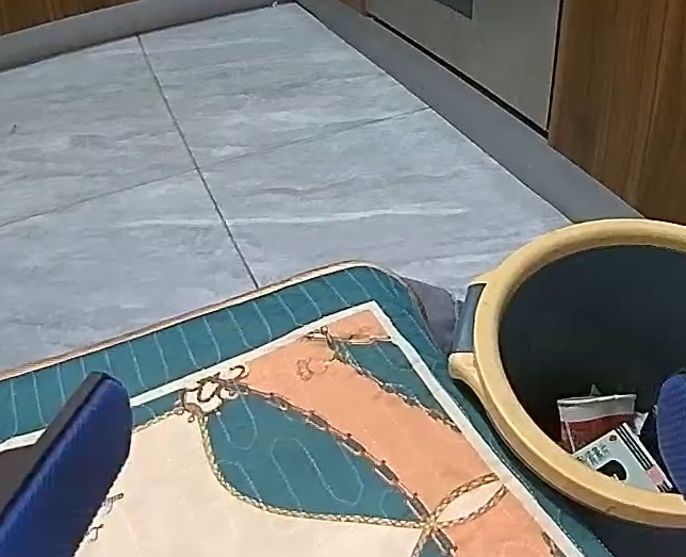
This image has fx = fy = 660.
Operator: How far away from the viewer does the cushion at <312, 525> sit? Tell me briefly.
Robot: Depth: 34.6 centimetres.
Operator: How far away from the viewer does the point at <633, 381> sit? Tell me briefly.
Robot: Depth: 54.9 centimetres.
Operator: How far away from the viewer does the point at <222, 116> sit? Tell me briefly.
Robot: Depth: 120.1 centimetres.
Operator: How far away from the viewer does the point at <578, 258> sit? Tell me briefly.
Robot: Depth: 47.4 centimetres.
Operator: How far away from the viewer does the point at <678, 59> sit? Tell me briefly.
Robot: Depth: 60.5 centimetres.
